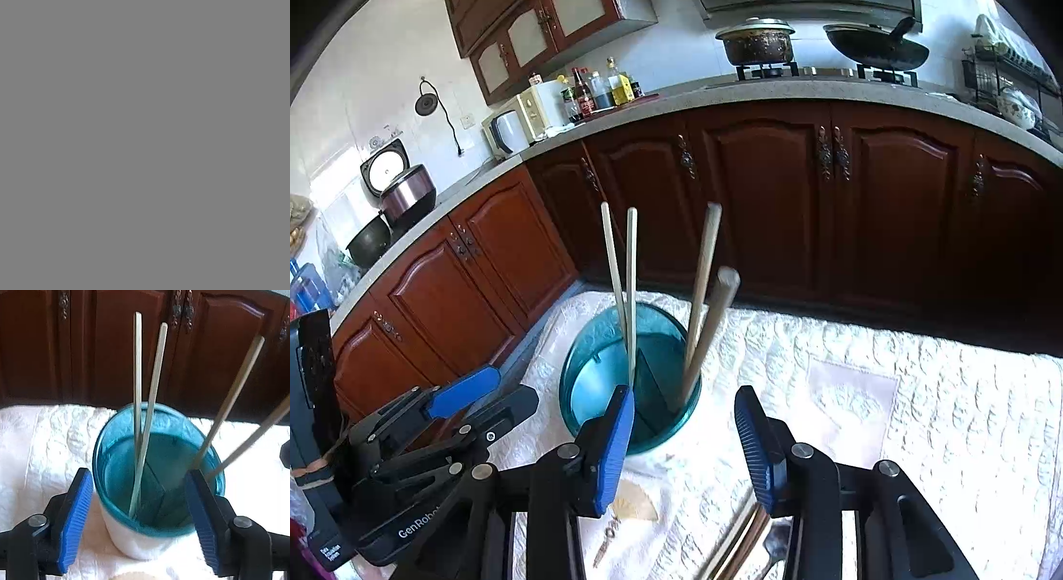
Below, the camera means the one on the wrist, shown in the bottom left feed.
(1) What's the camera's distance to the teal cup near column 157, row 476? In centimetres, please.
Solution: 25.1 centimetres
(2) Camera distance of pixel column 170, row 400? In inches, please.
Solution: 41.2 inches
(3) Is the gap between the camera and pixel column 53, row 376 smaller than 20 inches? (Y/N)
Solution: N
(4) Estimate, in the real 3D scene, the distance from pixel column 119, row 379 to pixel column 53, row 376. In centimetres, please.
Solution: 27.7 centimetres
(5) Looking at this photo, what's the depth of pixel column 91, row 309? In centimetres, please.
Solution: 75.6 centimetres
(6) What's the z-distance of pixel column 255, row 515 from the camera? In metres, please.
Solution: 0.312 metres
